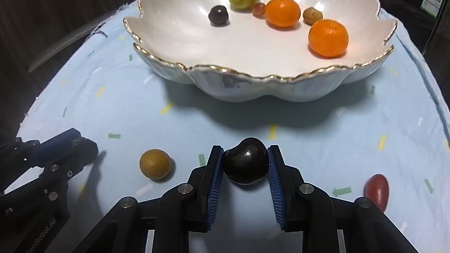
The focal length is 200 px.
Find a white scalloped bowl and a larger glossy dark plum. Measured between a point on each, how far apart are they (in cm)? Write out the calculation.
White scalloped bowl: at (246, 59), depth ≈ 20.0 cm
Larger glossy dark plum: at (246, 162), depth ≈ 10.9 cm
Offset across the image ≈ 7.6 cm
Depth offset = 20.0 - 10.9 = 9.1 cm
Distance = sqrt(offset across the image^2 + depth offset^2) = sqrt(7.6^2 + 9.1^2) = 11.9 cm
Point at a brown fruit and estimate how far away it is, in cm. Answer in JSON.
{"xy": [376, 187], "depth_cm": 10.1}
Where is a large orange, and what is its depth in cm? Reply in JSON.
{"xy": [328, 38], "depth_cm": 18.0}
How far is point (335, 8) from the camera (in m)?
0.23
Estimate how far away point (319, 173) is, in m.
0.13
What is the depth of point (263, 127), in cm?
15.4
